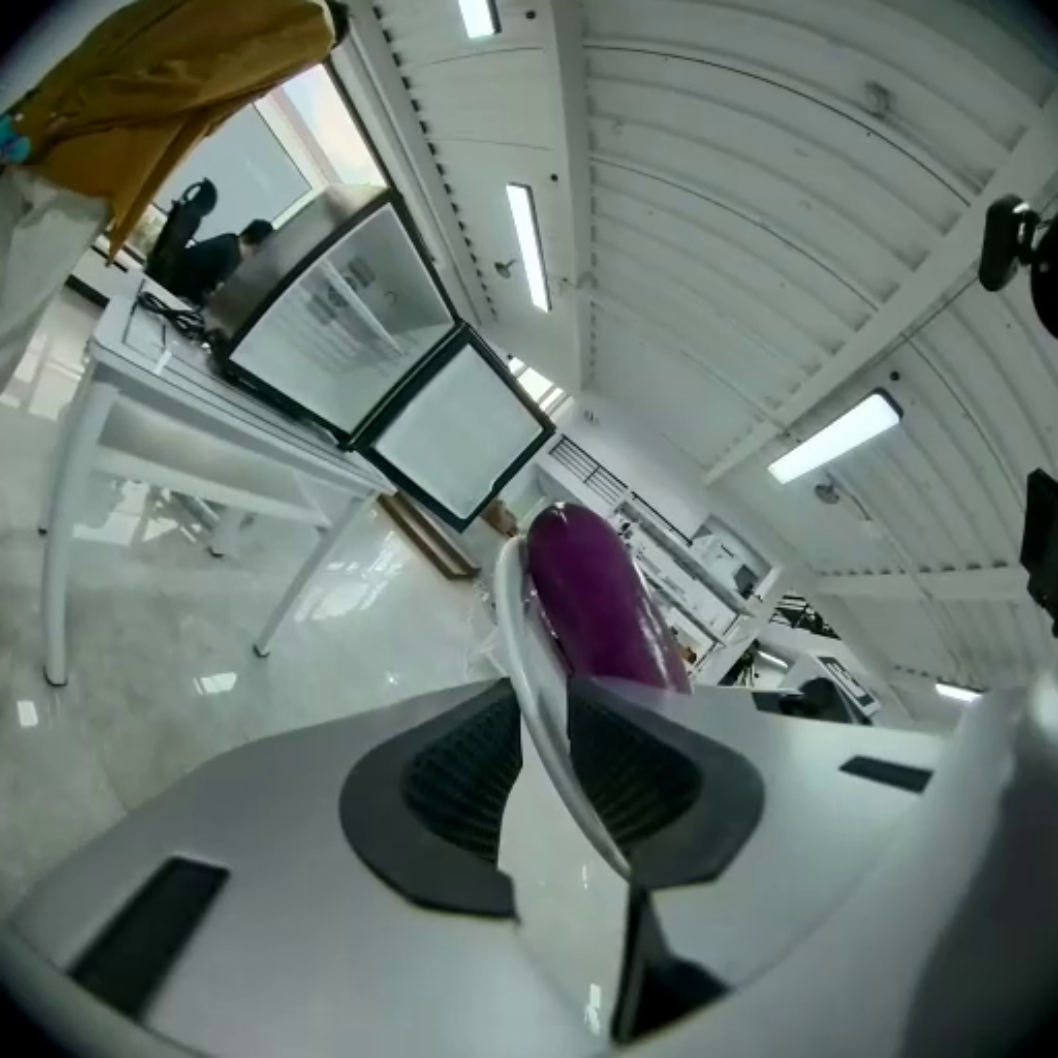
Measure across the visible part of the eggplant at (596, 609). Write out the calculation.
True span ~ 4.1 cm
Opposite edges: (553, 632), (643, 586)
Apparent span = sqrt((643 - 553)**2 + (632 - 586)**2) = 101 px
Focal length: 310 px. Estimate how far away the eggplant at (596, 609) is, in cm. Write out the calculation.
Depth = focal length * true span / apparent span = 310 * 4.1 / 101 = 12.6 cm
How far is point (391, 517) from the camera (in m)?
3.154
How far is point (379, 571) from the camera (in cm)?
208.8
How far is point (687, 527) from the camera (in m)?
4.176
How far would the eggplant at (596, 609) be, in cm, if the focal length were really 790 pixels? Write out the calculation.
Depth = focal length * true span / apparent span = 790 * 4.1 / 101 = 32.1 cm
